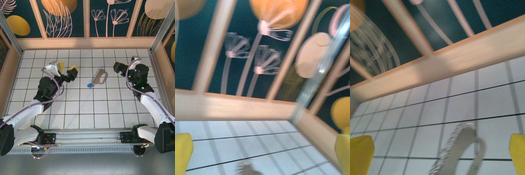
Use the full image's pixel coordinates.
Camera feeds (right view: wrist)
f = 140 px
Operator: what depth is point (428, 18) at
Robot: 436 mm
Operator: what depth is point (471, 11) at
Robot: 399 mm
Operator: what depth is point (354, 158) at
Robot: 74 mm
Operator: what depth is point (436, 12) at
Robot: 420 mm
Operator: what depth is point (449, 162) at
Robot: 340 mm
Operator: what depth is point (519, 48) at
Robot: 449 mm
